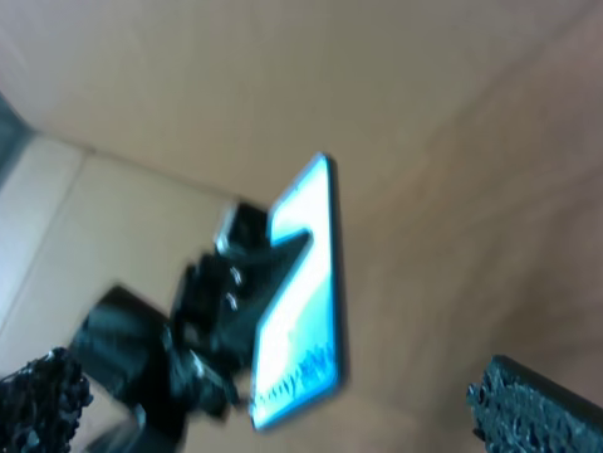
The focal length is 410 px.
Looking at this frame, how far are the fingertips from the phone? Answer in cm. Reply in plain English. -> Roughly 9.6 cm.
